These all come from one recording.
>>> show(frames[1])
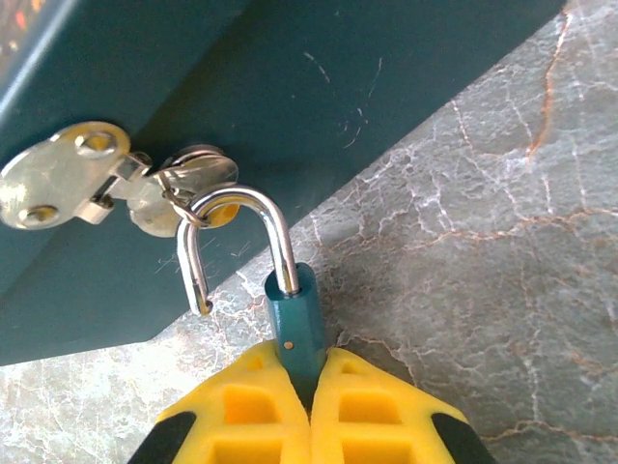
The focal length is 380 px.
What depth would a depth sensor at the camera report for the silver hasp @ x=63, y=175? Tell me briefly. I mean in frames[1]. Around 56 mm.
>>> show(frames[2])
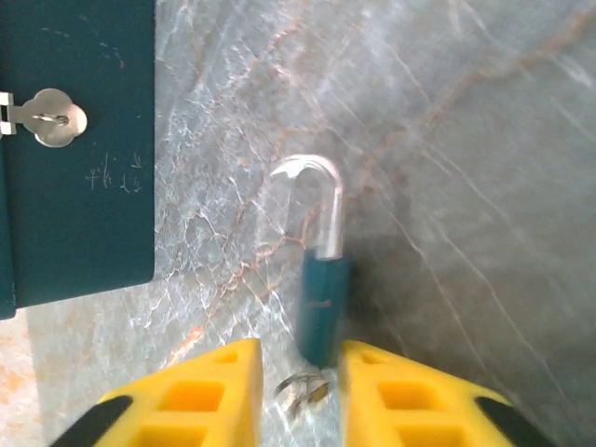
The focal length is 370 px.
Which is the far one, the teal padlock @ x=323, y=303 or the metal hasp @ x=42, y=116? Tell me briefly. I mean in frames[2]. The metal hasp sits farther back.
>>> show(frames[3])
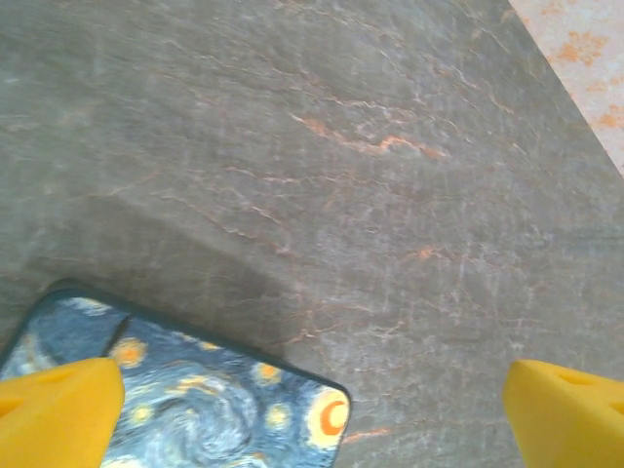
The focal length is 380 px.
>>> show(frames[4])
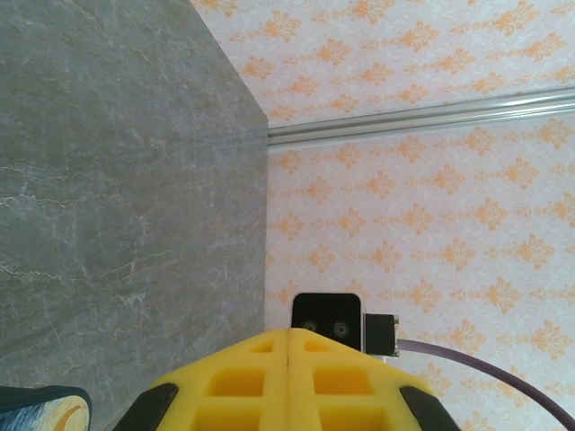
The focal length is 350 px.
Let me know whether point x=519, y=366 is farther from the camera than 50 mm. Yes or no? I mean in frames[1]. yes
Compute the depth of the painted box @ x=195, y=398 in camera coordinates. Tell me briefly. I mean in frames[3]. It's roughly 176 mm from the lens.
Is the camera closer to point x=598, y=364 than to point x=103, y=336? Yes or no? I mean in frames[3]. no
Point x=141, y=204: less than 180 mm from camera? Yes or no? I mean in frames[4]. no
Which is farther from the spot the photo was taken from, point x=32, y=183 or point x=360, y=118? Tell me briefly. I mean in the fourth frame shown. That would be point x=360, y=118.
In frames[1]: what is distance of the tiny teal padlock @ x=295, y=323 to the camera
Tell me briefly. Depth: 78 mm.
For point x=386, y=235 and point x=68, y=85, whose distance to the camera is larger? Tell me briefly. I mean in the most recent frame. Probably point x=386, y=235.
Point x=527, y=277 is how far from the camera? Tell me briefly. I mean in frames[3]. The camera is 481 mm from point x=527, y=277.
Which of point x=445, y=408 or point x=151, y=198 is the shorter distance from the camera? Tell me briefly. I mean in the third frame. Closer: point x=151, y=198
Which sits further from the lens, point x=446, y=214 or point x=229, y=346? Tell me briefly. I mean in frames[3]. point x=446, y=214
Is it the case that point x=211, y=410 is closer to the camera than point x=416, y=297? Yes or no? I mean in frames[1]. yes
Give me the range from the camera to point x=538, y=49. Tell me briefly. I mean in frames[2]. Estimated at 64 mm.
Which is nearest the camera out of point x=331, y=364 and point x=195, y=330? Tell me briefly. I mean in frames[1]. Point x=331, y=364, I think.
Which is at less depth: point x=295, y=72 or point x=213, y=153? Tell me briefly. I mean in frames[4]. I'd say point x=213, y=153.
